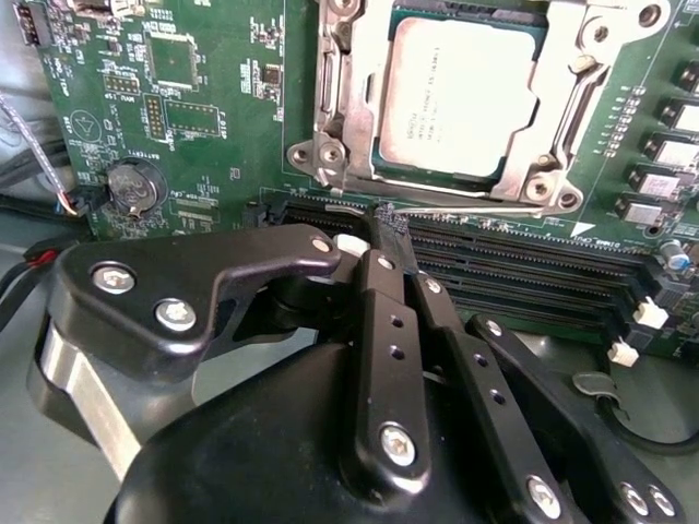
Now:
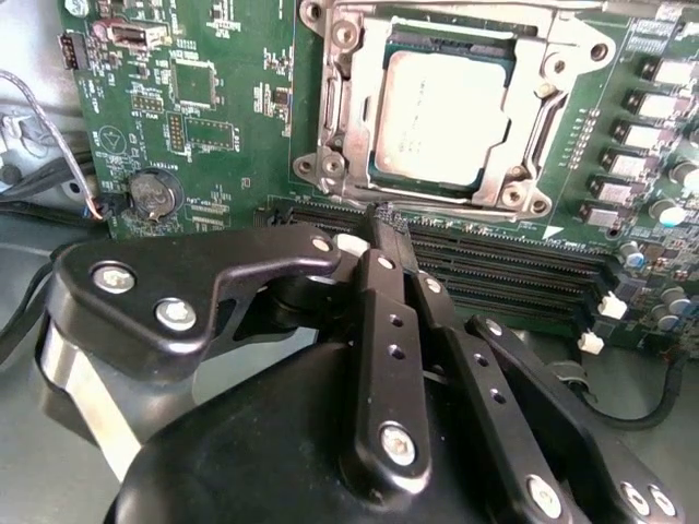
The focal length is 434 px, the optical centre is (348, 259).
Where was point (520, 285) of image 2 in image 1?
[543, 288]
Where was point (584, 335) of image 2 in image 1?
[616, 345]
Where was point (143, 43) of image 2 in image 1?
[109, 12]
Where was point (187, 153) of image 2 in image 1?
[168, 140]
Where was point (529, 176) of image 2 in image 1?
[558, 165]
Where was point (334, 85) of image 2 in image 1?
[332, 60]
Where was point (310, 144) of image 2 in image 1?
[306, 130]
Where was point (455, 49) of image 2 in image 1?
[475, 15]
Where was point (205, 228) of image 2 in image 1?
[193, 224]
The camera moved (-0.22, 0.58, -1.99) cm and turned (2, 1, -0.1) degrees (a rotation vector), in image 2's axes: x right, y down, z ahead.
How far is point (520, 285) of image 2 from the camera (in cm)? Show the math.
Match in image 1: (543, 288)
Lens distortion: small
Without the rotation = (543, 288) rotated by (-2, -1, 0.1) degrees = (534, 303)
Parallax in y = 303 - 285 = 18 px
Pixels from centre = 303 - 259 = 44 px
Depth = (focal length * move down - pixels from centre * move ahead) / parallax = (434 * 0.58 - 44 * (-1.99)) / 18 = (251.72 - (-87.56)) / 18 = 339.28 / 18 = 18.8 cm
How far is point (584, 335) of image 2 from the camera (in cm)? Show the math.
Match in image 1: (616, 345)
Lens distortion: small
Without the rotation = (616, 345) rotated by (-2, -1, 0.1) degrees = (607, 360)
Parallax in y = 360 - 335 = 25 px
Pixels from centre = 360 - 259 = 101 px
Depth = (focal length * move down - pixels from centre * move ahead) / parallax = (434 * 0.58 - 101 * (-1.99)) / 25 = (251.72 - (-200.99)) / 25 = 452.71 / 25 = 18.1 cm
